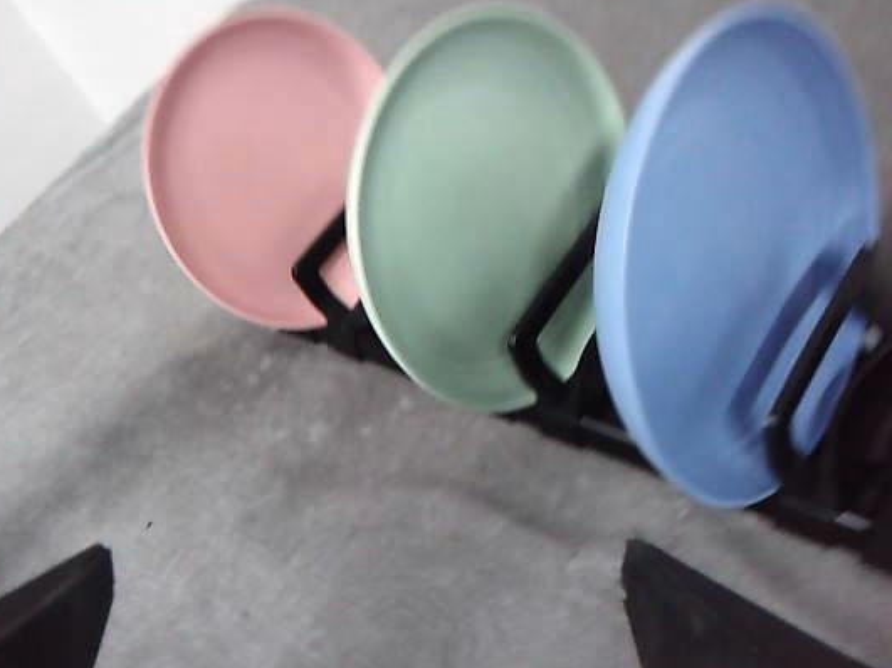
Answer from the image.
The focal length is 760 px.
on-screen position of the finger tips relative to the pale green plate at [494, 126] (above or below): Below.
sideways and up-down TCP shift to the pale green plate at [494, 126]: Right: 6.5 centimetres / up: 5.5 centimetres.
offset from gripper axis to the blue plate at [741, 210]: Right: 16.1 centimetres / up: 2.3 centimetres.
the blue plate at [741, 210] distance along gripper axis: 23.0 centimetres.
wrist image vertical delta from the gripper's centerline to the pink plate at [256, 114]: Up: 5.7 centimetres.
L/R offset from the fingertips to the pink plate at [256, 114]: Left: 7.3 centimetres.
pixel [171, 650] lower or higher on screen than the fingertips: Lower.
